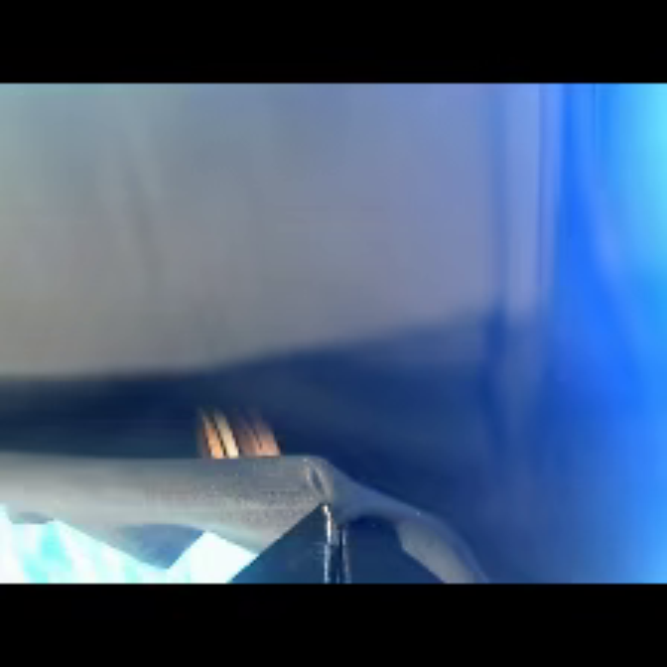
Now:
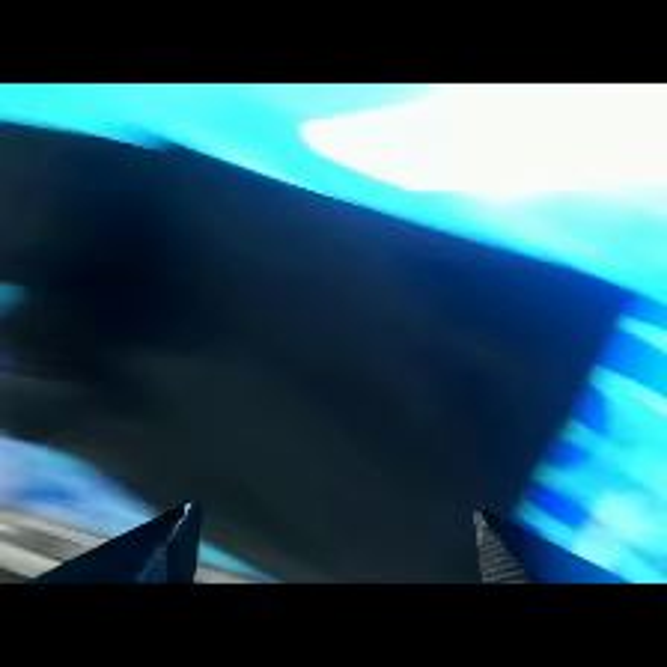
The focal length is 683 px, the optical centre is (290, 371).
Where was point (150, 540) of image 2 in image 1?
on the gripper
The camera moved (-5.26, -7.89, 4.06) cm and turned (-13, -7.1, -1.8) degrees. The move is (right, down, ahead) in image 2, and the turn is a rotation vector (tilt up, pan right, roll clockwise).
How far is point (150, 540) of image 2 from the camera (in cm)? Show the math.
Same point in image 1: it moves with the camera, so can't triangulate
Estimated depth ≈ 16.5 cm
